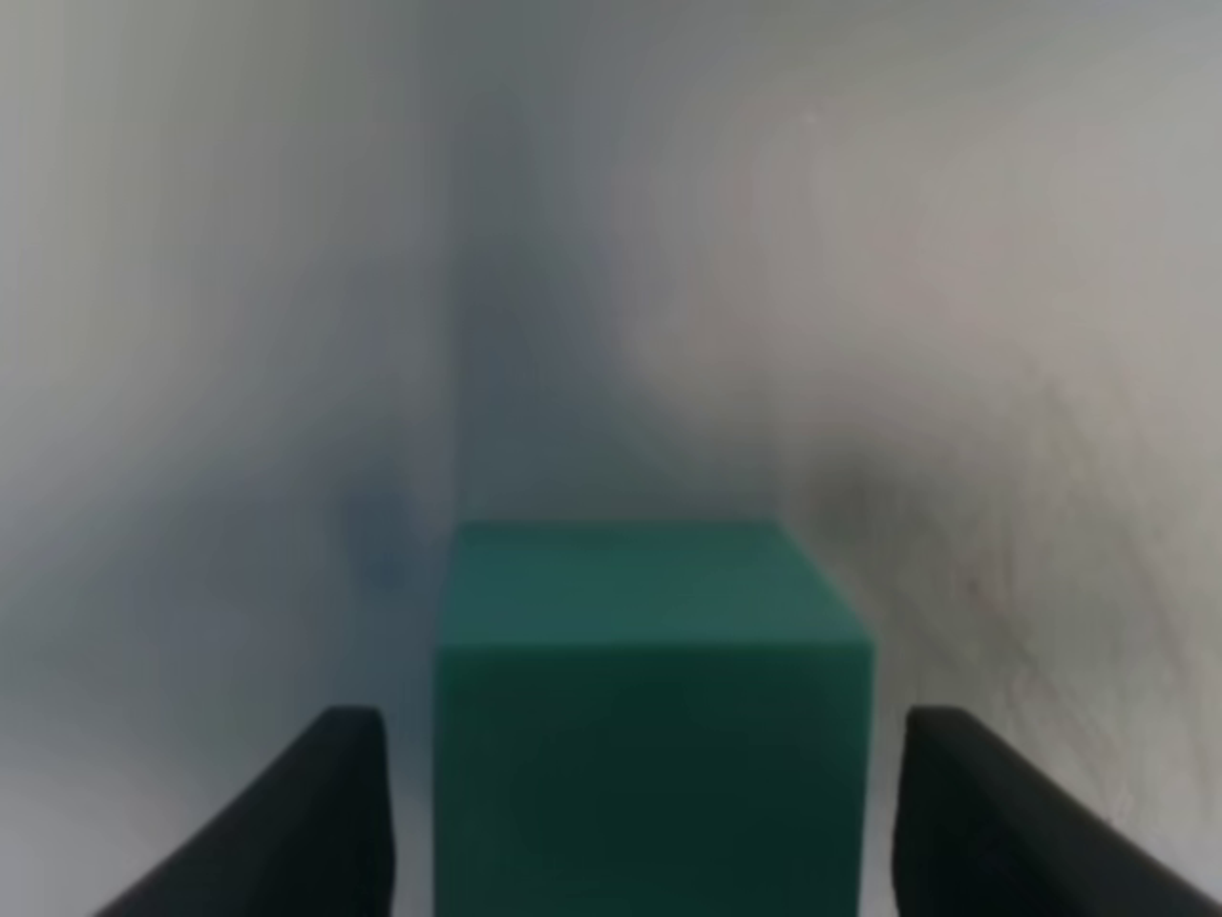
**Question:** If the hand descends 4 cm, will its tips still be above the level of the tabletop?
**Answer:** no

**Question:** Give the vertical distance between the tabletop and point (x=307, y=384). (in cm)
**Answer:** It's 0.0 cm up.

